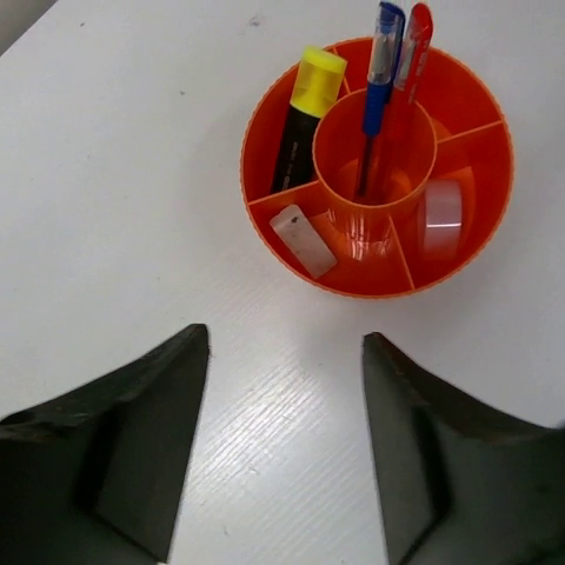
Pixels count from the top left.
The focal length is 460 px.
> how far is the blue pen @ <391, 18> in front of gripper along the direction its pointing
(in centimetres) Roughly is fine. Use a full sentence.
In the gripper's forward direction, the gap from the tips to the blue pen @ <391, 18> measures 13 centimetres.
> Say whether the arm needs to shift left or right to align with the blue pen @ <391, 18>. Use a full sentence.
The lateral correction needed for the blue pen @ <391, 18> is to the right.
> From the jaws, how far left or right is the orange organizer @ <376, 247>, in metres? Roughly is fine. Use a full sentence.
Centering the tool tip on the orange organizer @ <376, 247> calls for a sideways translation of 0.06 metres right.
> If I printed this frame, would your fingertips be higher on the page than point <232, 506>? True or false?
True.
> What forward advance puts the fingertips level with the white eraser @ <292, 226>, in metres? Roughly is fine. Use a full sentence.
The along-axis distance from the fingertips to the white eraser @ <292, 226> works out to 0.12 metres.
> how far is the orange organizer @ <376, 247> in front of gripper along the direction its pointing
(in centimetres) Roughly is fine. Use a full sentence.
The gripper's remaining advance to be level with the orange organizer @ <376, 247> is 14 centimetres.
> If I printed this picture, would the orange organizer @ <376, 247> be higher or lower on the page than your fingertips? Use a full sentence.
The orange organizer @ <376, 247> is higher in the picture.
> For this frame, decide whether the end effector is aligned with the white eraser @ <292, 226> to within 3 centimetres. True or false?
False.
